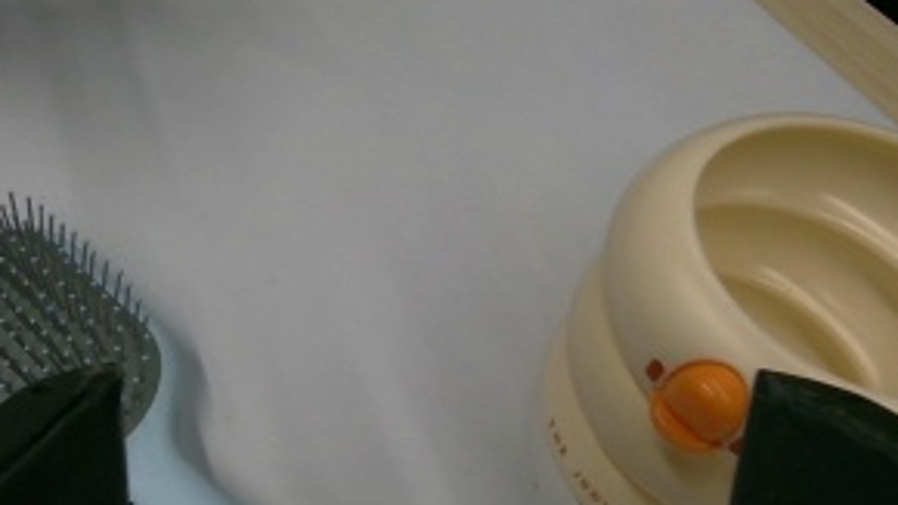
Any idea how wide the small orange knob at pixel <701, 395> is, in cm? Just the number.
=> 2.0
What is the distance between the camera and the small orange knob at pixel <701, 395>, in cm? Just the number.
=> 13.5
